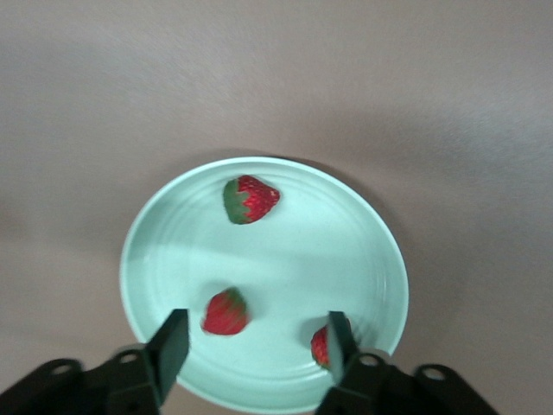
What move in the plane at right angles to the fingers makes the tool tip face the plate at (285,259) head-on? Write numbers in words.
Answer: right one centimetre / up two centimetres
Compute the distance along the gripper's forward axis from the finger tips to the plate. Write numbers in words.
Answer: eight centimetres
